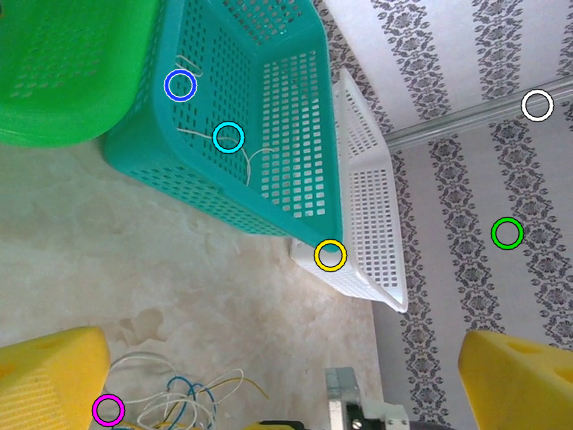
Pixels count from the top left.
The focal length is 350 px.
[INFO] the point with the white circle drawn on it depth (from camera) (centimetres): 74.8
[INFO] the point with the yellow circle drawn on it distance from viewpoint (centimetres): 43.5
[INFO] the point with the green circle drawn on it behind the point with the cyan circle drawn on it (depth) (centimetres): 31.3
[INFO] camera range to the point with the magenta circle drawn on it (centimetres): 23.5
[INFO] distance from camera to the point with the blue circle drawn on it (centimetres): 36.2
